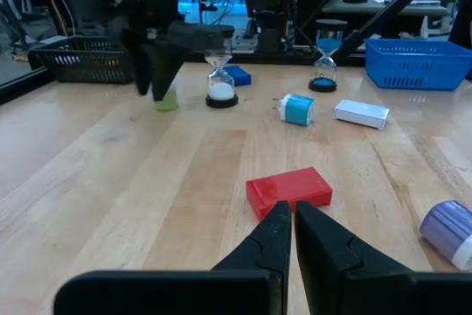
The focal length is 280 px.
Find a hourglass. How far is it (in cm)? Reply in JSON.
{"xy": [332, 27], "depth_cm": 39.6}
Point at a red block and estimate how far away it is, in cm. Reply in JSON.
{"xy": [293, 186], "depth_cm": 22.4}
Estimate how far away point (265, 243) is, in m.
0.07
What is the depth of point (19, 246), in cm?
19.2
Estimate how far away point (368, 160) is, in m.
0.28
